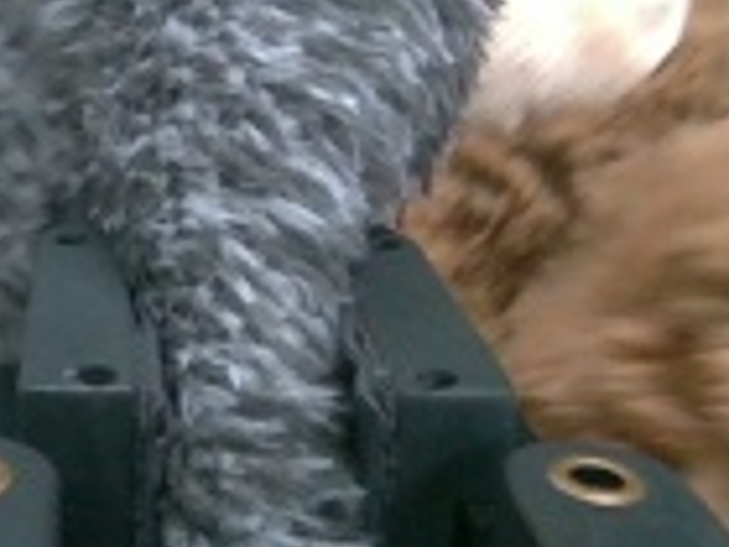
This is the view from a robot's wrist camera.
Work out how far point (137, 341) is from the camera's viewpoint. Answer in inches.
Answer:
It's roughly 4 inches from the lens.
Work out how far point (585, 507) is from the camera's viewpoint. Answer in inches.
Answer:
It's roughly 3 inches from the lens.
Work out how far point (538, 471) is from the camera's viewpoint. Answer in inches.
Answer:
It's roughly 3 inches from the lens.
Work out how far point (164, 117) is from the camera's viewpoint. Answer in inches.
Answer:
It's roughly 4 inches from the lens.
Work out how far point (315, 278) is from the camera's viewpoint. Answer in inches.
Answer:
It's roughly 4 inches from the lens.
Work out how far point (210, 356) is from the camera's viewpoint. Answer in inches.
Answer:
It's roughly 4 inches from the lens.
